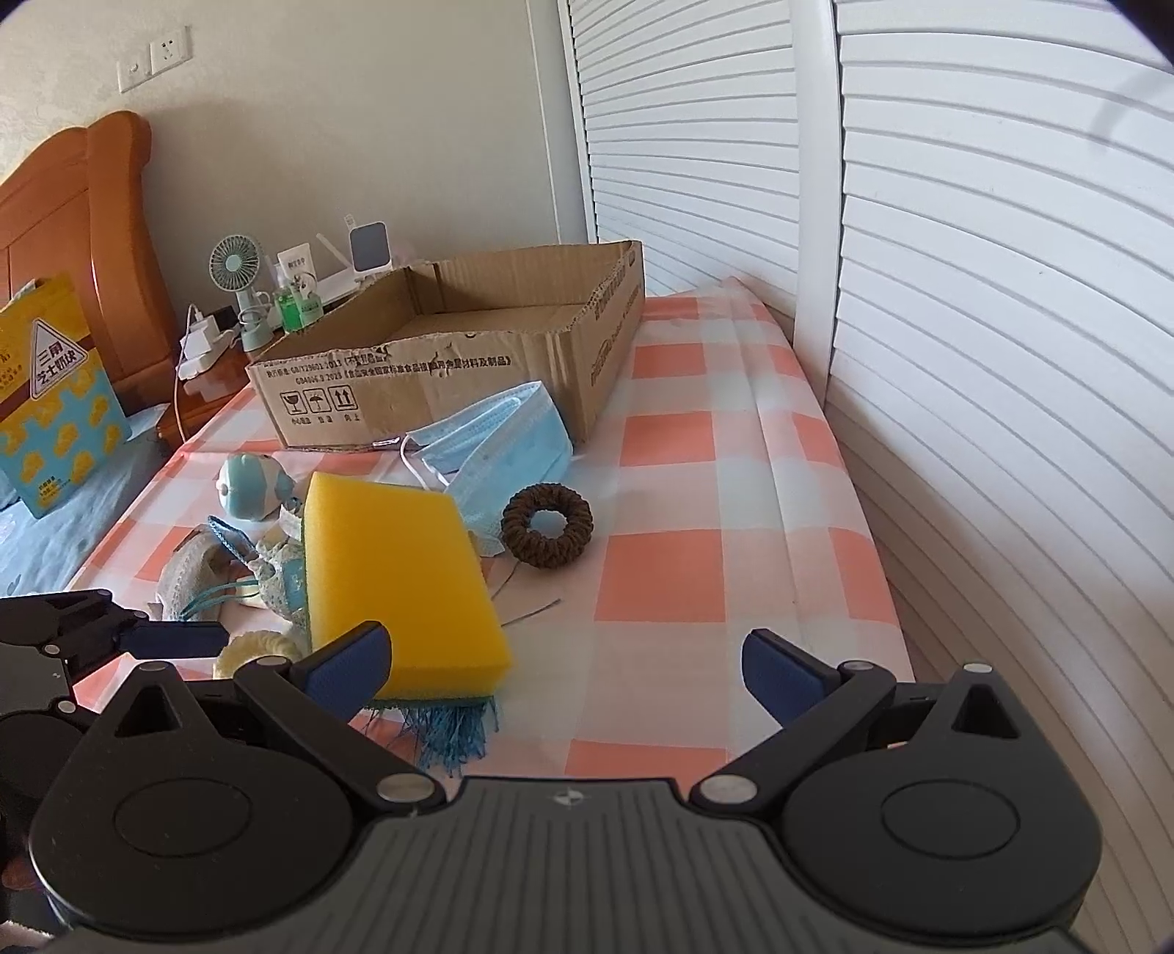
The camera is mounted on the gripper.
If I push the yellow sponge from its left side, will it move away from the centre or toward the centre of the photo? -> Toward the centre
If you cut the picture in two and binned the half with the yellow sponge, which half, right or left, did you bin? -> Left
